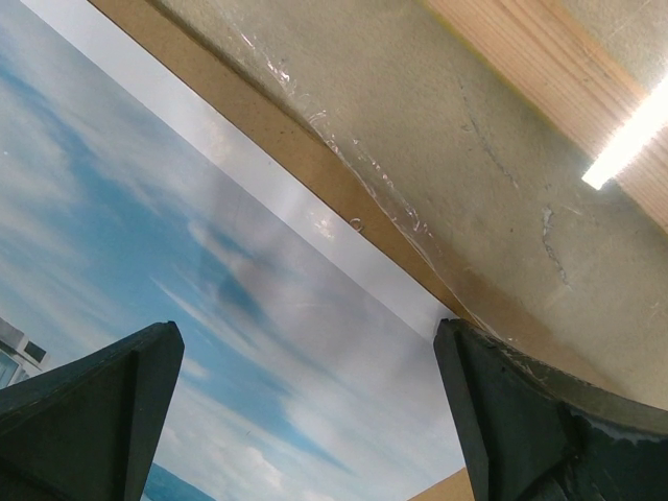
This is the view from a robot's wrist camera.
The distance between the lens and the surface at (259,136) is 13.9 cm.
The depth of the surface at (599,302) is 14.0 cm.
Seen from the camera, of the surface at (667,396) and the surface at (551,30) the further one is the surface at (667,396).
Seen from the camera, the surface at (504,192) lies at a depth of 13.2 cm.
Seen from the camera, the surface at (249,245) lies at a depth of 15.6 cm.
The surface at (510,94) has a depth from the camera of 12.1 cm.
